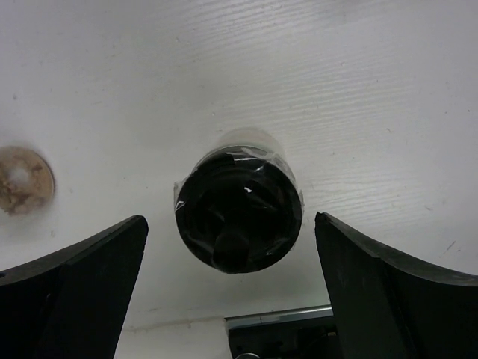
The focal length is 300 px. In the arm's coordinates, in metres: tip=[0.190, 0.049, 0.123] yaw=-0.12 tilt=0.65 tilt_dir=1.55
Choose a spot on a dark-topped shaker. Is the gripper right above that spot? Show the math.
Dark-topped shaker: pixel (239, 210)
Spot straight below the gripper: (230, 219)
Offset right in the picture ≈ 0.006 m
Offset up in the picture ≈ 0.011 m
Picture right, in the arm's axes = (cos(yaw), sin(yaw)) = (cos(-0.12), sin(-0.12)) = (0.993, -0.120)
Picture up, in the arm's axes = (-sin(yaw), cos(yaw)) = (0.120, 0.993)
Move = offset right * picture right + offset up * picture up = 0.006 * (0.993, -0.120) + 0.011 * (0.120, 0.993) = (0.007, 0.010) m
Target = tip + move = (0.190, 0.049) + (0.007, 0.010) = (0.197, 0.059) m
Distance to move = sqrt(0.007^2 + 0.010^2) = 0.012 m
Lined up (within 0.02 m)? 0.012 < 0.02, so yes
